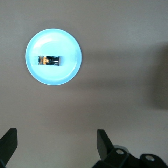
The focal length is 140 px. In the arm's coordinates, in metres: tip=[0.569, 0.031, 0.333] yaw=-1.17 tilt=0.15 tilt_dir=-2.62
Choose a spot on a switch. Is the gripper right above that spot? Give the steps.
Switch: at (49, 61)
Spot straight below the gripper: (60, 81)
Error right in the image ≈ -0.033 m
Error up in the image ≈ 0.073 m
Image right, in the arm's axes = (cos(yaw), sin(yaw)) = (cos(-1.17), sin(-1.17)) = (0.390, -0.921)
Image up, in the arm's axes = (-sin(yaw), cos(yaw)) = (0.921, 0.390)
Move = error right × image right + error up × image up = -0.033 × (0.390, -0.921) + 0.073 × (0.921, 0.390) = (0.054, 0.059) m
Target = tip + move = (0.569, 0.031) + (0.054, 0.059) = (0.623, 0.090) m
Distance to move = √(0.054² + 0.059²) = 0.080 m
Lined up (within 0.02 m)? 0.080 ≥ 0.02, so no
